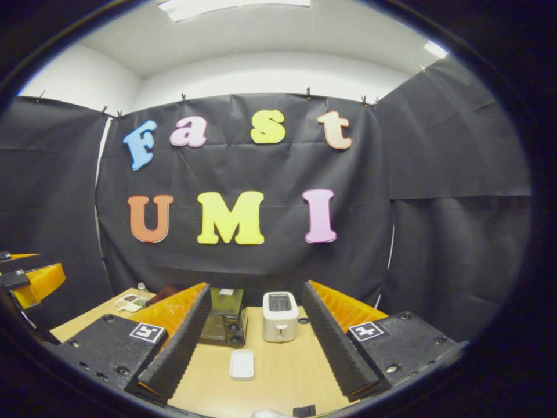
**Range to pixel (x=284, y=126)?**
Roughly 0.991m

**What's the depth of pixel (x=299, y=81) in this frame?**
Roughly 1.077m

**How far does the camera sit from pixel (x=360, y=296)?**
Roughly 0.922m

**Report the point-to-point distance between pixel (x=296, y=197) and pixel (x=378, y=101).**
Roughly 1.010m

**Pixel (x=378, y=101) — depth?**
Roughly 0.959m

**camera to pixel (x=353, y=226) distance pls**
Roughly 0.951m

